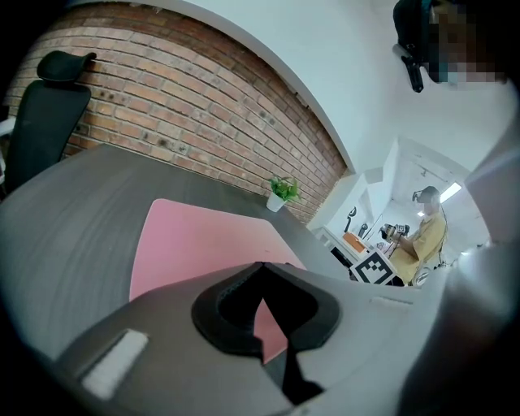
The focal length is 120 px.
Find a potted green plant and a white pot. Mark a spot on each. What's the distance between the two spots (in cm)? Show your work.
Potted green plant: at (284, 188), depth ≈ 69.8 cm
White pot: at (275, 202), depth ≈ 69.2 cm
Difference in the image plane ≈ 9.9 cm
Depth difference = 69.8 − 69.2 = 0.6 cm
Distance = √(difference in the image plane² + depth difference²) = √(9.9² + 0.6²) = 9.9 cm
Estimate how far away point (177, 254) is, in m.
0.195
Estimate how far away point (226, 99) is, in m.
0.465
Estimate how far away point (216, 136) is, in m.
0.546
